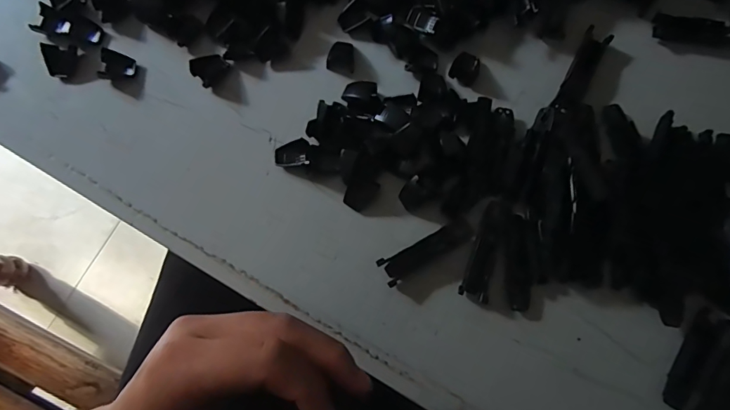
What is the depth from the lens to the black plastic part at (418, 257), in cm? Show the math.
Opposite edges: (386, 273), (469, 225)
Actual size across the line of sight: about 6.2 cm
Size in the image = sqrt((469 - 386)^2 + (273 - 225)^2) = 96 px
Focal length: about 440 px
Distance = focal length * actual size / size in the image = 440 * 6.2 / 96 = 28.4 cm
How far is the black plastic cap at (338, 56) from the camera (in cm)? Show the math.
Opposite edges: (341, 41), (341, 74)
Actual size across the line of sight: about 2.3 cm
Size in the image = 74 - 41 = 33 px
Distance = focal length * actual size / size in the image = 440 * 2.3 / 33 = 30.7 cm
